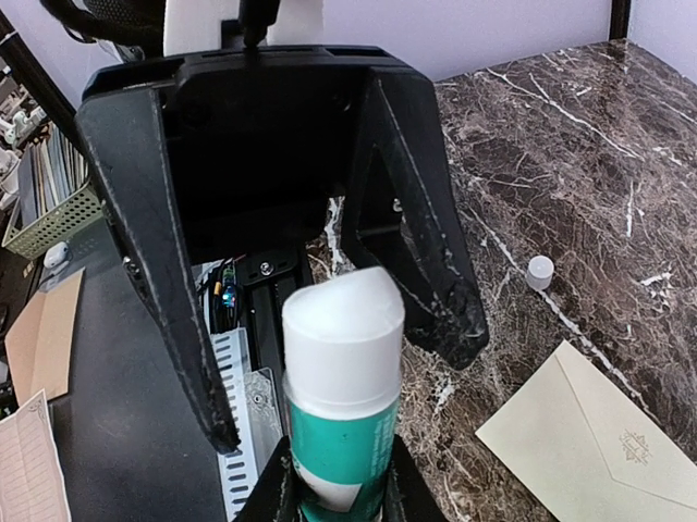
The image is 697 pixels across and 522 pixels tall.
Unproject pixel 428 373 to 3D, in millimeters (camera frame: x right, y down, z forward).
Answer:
(74, 92, 294)

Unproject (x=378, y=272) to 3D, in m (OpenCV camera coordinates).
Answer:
(0.007, 0.002, 0.064)

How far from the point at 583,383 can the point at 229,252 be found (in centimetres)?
28.1

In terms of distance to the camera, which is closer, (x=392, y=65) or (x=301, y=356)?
(x=301, y=356)

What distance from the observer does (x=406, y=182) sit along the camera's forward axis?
84mm

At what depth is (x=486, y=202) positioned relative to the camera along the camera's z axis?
373mm

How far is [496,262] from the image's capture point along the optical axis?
0.331 m

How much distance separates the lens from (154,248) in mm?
63

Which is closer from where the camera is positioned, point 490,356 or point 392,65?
point 392,65

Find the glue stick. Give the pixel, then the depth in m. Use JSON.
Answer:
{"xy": [343, 371], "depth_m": 0.055}

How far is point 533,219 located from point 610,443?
22.7 centimetres

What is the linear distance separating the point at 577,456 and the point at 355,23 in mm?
582

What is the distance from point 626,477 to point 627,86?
1.776 ft

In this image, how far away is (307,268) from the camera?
1.288 ft

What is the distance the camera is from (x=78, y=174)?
1.739 feet

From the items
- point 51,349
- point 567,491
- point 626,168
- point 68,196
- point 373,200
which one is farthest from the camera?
point 68,196

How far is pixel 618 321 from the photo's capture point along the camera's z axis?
0.262 m

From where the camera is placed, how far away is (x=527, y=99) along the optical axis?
1.473 ft
